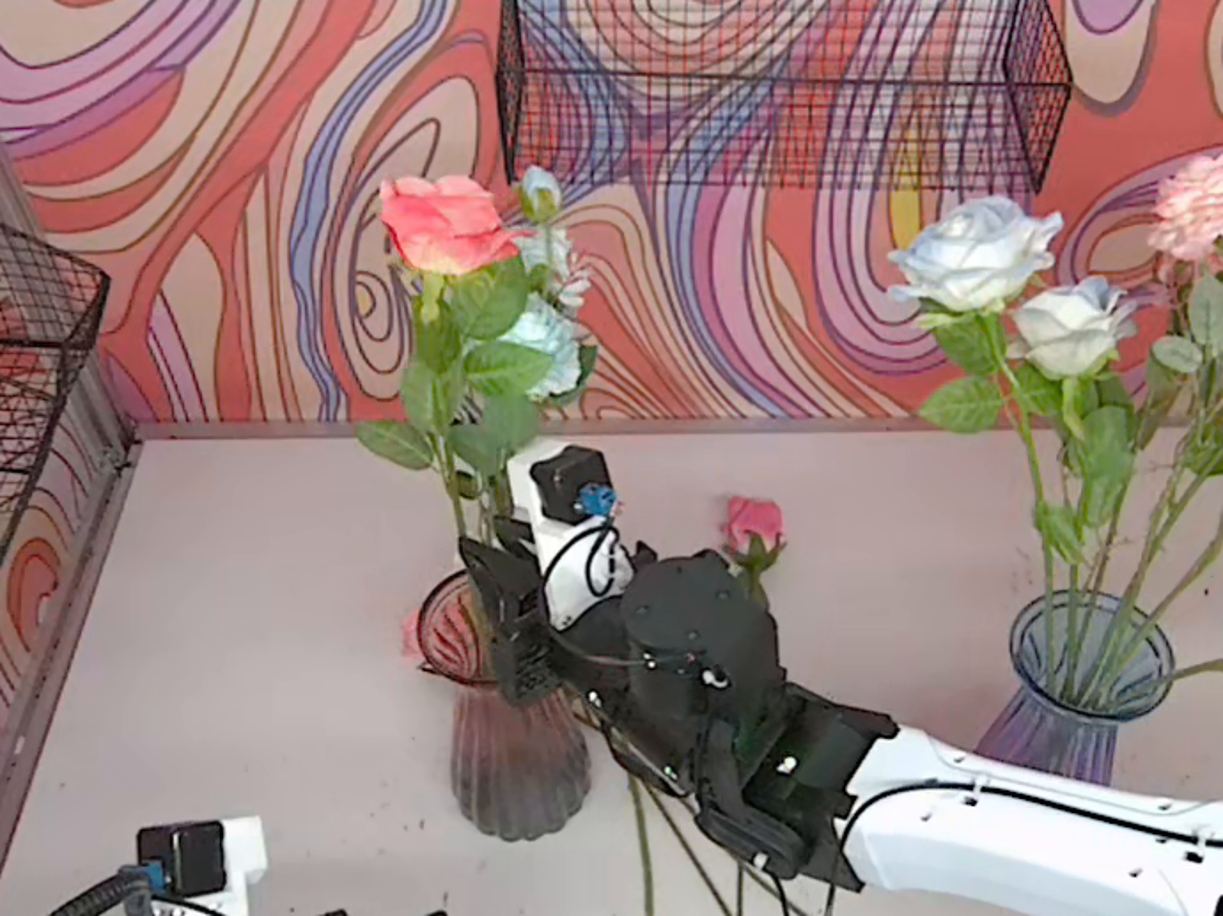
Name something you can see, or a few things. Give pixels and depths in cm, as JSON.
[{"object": "purple glass vase", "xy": [1085, 665], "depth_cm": 84.6}, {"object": "blue white rose stem", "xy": [1064, 339], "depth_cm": 74.4}]
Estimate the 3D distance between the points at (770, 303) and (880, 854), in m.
0.702
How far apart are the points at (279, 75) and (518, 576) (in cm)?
54.1
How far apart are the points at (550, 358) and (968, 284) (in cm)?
23.9
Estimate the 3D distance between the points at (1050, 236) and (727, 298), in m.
0.503
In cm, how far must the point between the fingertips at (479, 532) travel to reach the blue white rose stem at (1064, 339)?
35.5
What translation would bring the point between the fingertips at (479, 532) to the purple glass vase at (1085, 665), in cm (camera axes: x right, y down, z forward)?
38.1, 8.5, 8.7
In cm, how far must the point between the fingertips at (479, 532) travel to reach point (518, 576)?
8.0
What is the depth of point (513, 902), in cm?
93.7
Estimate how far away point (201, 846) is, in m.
0.556
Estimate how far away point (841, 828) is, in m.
0.594
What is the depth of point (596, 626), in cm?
67.7
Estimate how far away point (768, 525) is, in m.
1.126
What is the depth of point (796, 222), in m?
1.120
